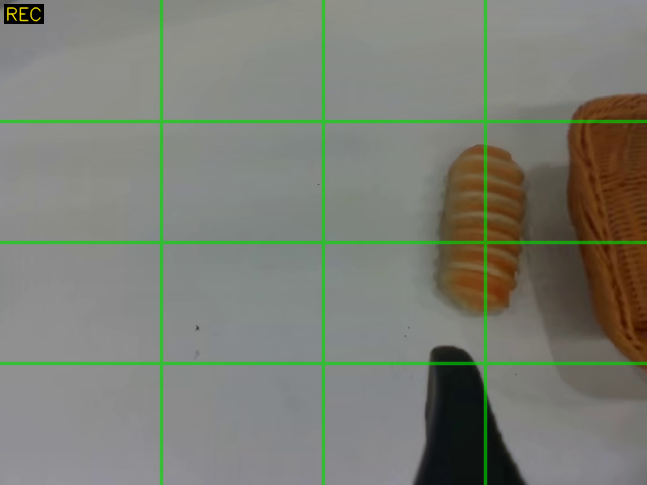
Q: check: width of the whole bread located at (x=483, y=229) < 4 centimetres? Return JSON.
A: {"value": false}
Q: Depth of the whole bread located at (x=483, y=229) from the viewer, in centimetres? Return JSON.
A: {"value_cm": 48.9}
